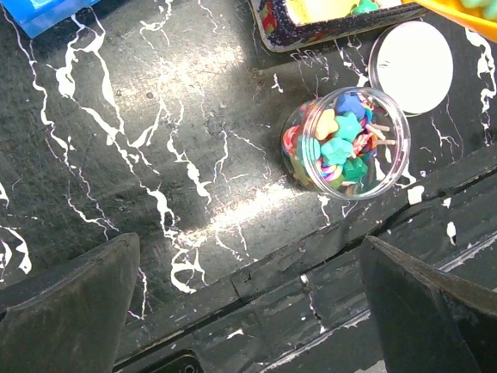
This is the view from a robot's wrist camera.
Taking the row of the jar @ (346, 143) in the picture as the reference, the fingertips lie below it.
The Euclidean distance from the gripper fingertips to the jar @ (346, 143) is 15.5 cm.
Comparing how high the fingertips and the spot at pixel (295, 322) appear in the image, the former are higher.
